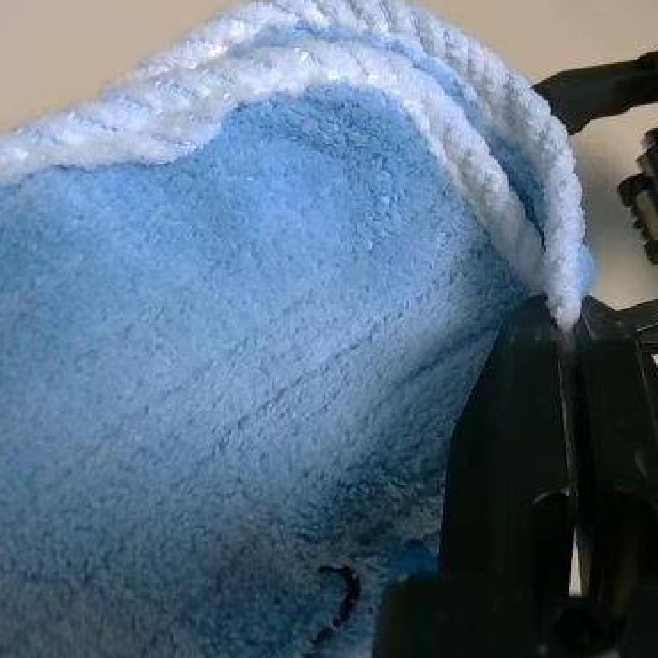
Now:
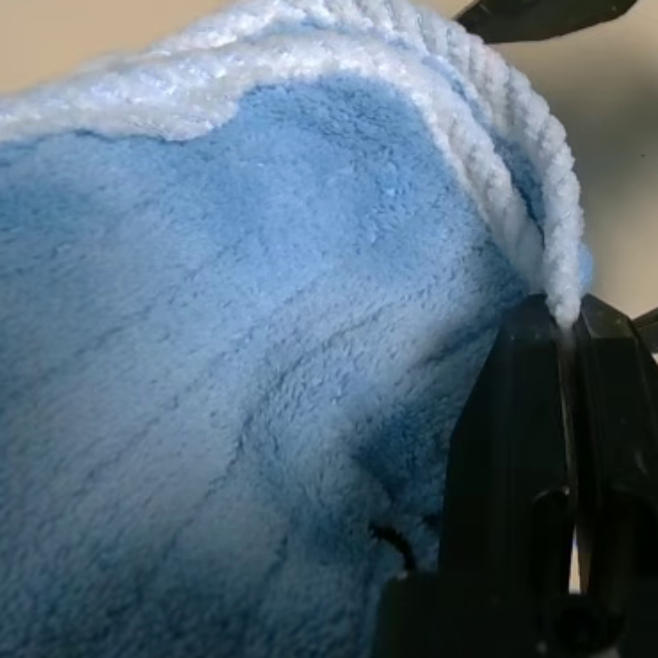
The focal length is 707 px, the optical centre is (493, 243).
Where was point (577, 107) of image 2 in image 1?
hidden
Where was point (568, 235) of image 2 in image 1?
moved
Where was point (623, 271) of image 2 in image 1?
hidden
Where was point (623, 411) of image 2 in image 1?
on the gripper
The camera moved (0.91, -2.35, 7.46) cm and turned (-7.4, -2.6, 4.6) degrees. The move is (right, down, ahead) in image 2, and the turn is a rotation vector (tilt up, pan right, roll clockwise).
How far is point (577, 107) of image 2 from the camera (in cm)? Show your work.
Match in image 1: hidden, so can't triangulate
Estimated depth ≈ 30.1 cm
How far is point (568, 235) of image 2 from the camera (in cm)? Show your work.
Match in image 1: it moved, so can't triangulate
Estimated depth ≈ 11.7 cm
